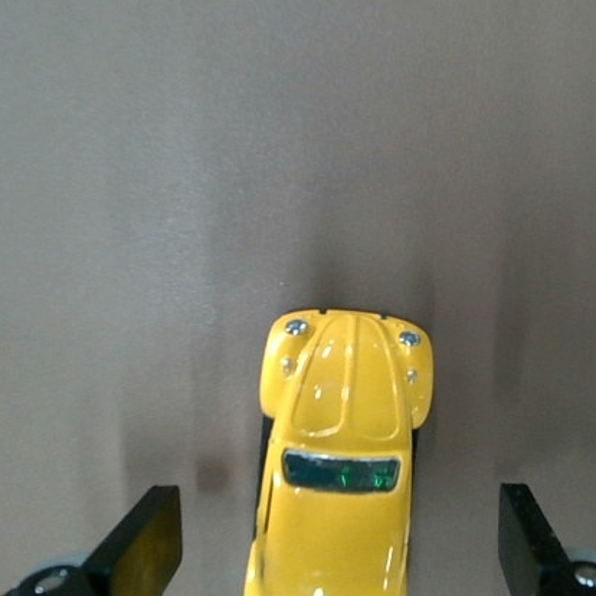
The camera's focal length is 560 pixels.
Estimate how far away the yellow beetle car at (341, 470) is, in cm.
14.4
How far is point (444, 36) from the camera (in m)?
0.166
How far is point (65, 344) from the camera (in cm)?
16.4
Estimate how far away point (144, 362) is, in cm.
16.5
